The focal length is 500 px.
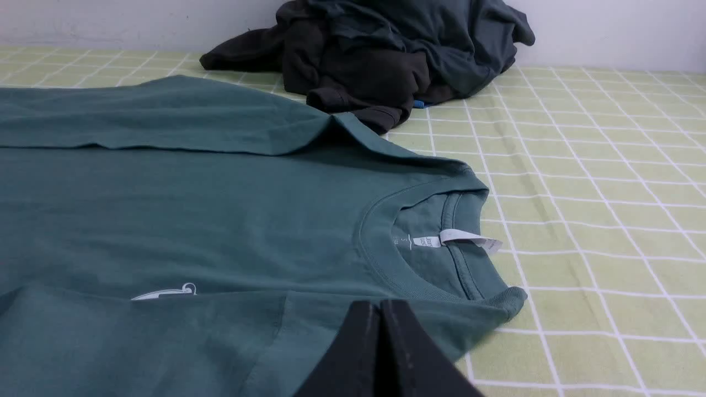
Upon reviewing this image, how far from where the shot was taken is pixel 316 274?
338 millimetres

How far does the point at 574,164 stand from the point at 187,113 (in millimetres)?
378

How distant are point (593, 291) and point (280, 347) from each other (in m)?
0.214

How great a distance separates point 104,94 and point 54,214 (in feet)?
0.711

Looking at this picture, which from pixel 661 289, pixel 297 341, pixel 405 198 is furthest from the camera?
pixel 405 198

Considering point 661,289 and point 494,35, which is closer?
point 661,289

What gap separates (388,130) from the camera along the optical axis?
0.542 metres

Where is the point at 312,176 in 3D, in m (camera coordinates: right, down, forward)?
(-0.046, -0.028, 0.450)

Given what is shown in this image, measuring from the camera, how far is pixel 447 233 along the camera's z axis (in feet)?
1.236

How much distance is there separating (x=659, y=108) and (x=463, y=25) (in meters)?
0.261

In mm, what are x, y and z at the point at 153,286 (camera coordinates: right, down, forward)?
(-134, 51, 320)

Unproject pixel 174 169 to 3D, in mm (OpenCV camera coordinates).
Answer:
(-166, -34, 442)

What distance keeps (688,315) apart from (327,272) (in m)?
0.238

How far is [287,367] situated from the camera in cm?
27.1

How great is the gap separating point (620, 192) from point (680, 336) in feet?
0.560

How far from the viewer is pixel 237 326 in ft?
0.966

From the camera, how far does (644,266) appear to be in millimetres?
368

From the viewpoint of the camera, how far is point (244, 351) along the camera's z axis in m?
0.280

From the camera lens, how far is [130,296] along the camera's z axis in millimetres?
313

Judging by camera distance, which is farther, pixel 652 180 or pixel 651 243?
pixel 652 180

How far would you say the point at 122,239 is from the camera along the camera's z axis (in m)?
0.358

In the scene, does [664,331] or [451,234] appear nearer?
[664,331]

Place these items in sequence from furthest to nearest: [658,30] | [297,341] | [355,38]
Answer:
[658,30]
[355,38]
[297,341]
